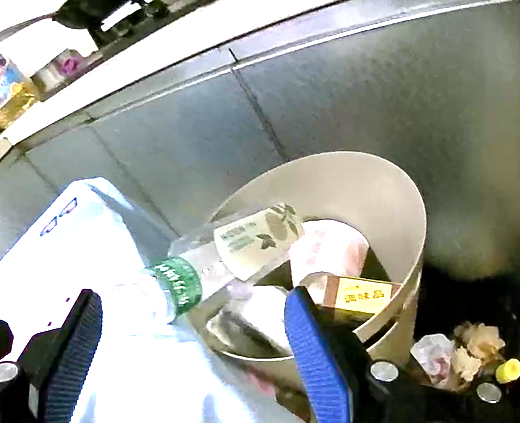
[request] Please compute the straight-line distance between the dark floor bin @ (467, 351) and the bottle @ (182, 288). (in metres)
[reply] Around 0.552 metres
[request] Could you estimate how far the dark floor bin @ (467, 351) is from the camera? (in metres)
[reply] Around 0.557 metres
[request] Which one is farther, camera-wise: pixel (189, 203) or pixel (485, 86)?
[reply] Pixel (189, 203)
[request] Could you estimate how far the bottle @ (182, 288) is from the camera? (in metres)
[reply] Around 0.245 metres
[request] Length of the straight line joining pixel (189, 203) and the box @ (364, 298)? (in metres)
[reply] Around 0.543 metres
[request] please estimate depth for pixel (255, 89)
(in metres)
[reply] Around 0.482 metres
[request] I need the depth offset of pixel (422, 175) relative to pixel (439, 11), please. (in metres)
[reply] Around 0.154 metres
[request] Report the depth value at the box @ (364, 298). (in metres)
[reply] Around 0.254 metres
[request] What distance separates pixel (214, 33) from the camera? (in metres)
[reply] Around 0.420 metres
